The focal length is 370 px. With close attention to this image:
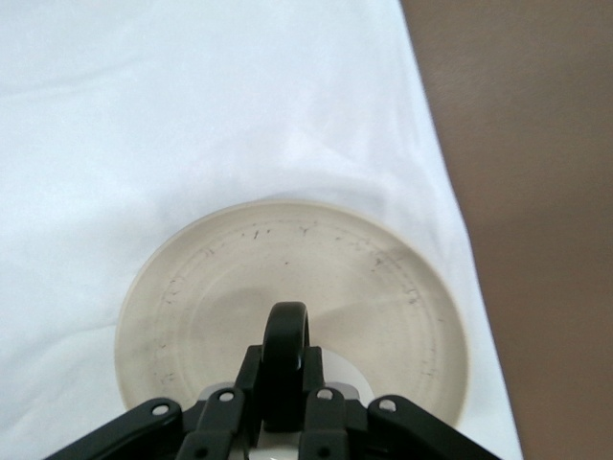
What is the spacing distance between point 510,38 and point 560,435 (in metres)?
0.28

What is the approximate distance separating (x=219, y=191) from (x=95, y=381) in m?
0.17

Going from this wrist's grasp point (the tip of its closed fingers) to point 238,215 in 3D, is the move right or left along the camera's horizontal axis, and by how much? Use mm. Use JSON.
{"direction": "left", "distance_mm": 32}

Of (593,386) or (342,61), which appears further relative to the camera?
(593,386)

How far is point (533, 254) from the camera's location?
0.797 ft

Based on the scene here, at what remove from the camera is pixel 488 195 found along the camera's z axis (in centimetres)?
23.7

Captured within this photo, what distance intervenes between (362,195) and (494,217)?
3.45 inches

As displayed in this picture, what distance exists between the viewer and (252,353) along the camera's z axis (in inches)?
5.96

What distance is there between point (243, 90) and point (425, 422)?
20.0cm

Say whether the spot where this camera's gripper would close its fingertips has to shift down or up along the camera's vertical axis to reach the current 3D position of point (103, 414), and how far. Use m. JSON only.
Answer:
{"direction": "down", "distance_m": 0.079}

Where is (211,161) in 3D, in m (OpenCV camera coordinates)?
(-0.062, -0.045, 0.236)

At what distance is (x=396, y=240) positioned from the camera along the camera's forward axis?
0.779ft

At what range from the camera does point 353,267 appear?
0.24 metres

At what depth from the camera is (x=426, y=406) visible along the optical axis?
0.25 meters

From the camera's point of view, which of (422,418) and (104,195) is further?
(104,195)

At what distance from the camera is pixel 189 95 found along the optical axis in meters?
0.23

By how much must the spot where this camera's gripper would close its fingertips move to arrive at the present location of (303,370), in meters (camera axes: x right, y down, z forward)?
(0.009, -0.008, -0.027)

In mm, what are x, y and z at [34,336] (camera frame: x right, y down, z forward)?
(-200, 77, 268)

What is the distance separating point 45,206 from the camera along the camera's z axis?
248mm

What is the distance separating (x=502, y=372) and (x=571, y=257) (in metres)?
0.09

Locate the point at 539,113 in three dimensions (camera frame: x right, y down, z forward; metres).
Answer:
(0.142, -0.072, 0.225)

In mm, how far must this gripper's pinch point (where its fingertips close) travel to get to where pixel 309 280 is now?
84

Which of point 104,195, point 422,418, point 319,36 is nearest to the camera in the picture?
point 422,418

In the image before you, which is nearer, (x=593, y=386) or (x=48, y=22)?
(x=48, y=22)

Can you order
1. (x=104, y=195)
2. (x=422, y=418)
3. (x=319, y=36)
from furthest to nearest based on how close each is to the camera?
(x=104, y=195) → (x=319, y=36) → (x=422, y=418)

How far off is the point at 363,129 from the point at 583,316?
0.643ft

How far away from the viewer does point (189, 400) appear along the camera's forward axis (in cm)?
26.0
